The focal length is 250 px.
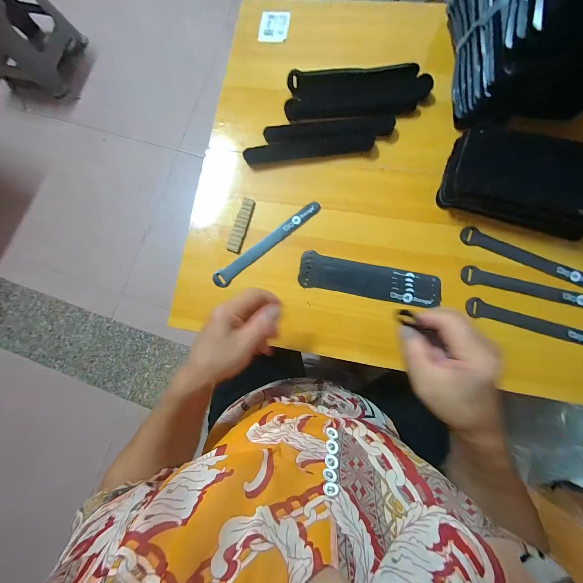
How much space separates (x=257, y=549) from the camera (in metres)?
0.156

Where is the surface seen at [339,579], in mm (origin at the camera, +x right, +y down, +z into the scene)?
(28, 170, 146)

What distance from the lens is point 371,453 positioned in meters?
0.226

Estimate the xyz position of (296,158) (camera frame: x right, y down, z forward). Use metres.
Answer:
(0.008, -0.221, 0.410)

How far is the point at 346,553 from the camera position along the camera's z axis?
158 mm

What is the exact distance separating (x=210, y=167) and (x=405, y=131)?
1.026 feet

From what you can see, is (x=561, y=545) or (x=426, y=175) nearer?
(x=426, y=175)

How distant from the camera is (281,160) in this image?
1.346ft

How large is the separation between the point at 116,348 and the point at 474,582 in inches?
42.96

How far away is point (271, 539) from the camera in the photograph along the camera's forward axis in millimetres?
162

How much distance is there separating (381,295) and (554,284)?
0.768 feet

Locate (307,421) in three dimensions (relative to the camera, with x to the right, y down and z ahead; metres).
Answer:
(0.016, 0.131, 0.249)

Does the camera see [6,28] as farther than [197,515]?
Yes

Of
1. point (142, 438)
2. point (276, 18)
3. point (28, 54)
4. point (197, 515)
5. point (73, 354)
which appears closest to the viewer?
point (197, 515)

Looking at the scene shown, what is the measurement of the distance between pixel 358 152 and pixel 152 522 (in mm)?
483

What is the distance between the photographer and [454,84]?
0.366m

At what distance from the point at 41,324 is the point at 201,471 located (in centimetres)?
123.8

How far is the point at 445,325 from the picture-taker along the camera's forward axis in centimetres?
19.9

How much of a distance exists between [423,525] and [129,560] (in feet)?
0.671

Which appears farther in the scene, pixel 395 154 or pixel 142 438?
pixel 395 154

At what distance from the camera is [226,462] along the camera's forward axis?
0.195 m

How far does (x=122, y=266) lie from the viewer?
975mm

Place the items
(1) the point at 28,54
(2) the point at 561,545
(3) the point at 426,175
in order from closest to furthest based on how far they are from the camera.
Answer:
1. (3) the point at 426,175
2. (2) the point at 561,545
3. (1) the point at 28,54
